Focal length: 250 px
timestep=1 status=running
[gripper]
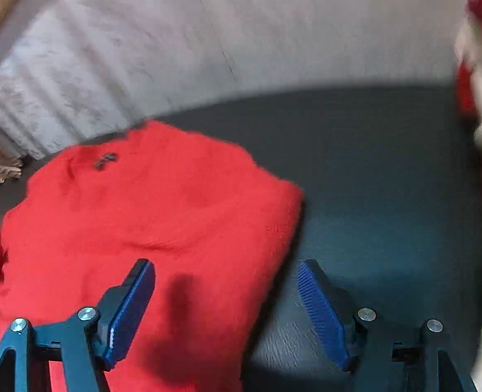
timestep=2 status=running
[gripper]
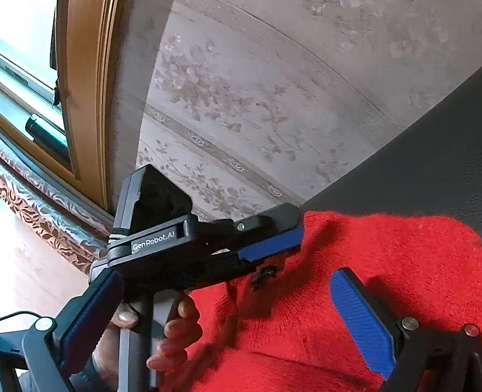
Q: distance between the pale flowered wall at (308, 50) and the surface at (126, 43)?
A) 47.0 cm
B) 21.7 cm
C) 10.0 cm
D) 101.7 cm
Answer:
B)
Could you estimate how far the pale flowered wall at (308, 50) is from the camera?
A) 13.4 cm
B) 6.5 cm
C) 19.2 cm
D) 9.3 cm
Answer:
C)
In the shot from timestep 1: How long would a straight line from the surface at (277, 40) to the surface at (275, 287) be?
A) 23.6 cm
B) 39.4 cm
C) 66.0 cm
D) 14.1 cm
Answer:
A)
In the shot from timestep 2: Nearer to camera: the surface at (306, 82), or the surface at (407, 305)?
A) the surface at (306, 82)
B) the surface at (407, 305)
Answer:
B)
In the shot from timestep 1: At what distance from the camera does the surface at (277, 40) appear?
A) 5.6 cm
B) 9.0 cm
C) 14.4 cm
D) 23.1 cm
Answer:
D)
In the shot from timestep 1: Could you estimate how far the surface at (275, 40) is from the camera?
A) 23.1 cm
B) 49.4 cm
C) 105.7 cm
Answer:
A)
